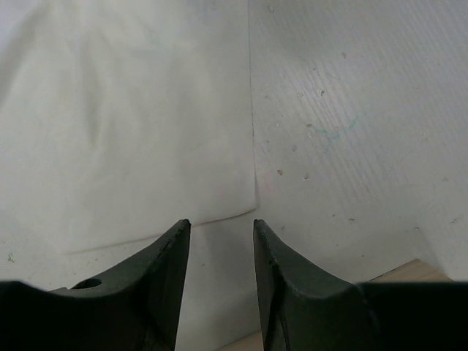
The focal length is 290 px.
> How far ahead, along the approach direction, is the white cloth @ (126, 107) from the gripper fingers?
69 millimeters
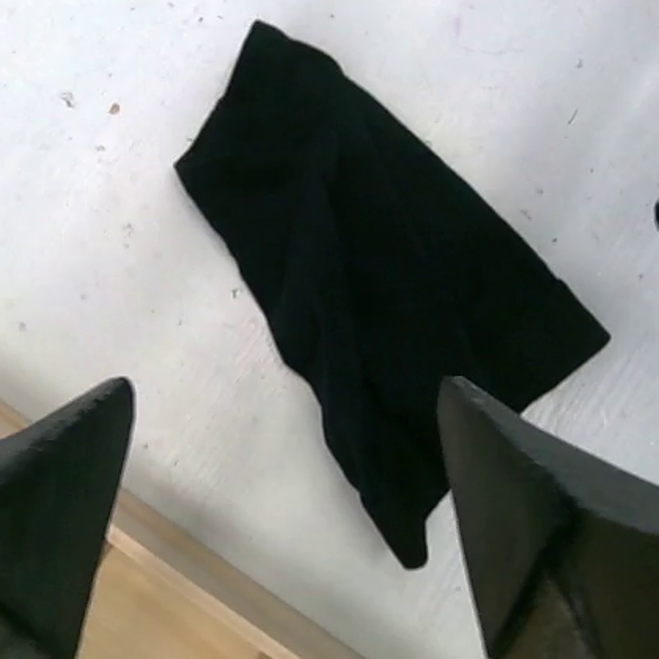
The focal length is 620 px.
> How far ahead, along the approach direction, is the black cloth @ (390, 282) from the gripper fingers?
119 millimeters
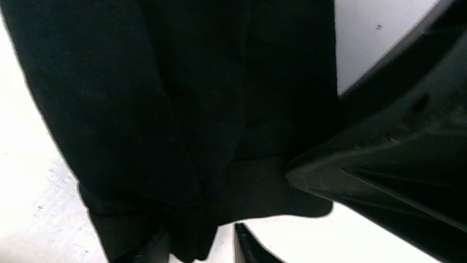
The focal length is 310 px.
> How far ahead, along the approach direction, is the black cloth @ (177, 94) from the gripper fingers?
19 millimeters
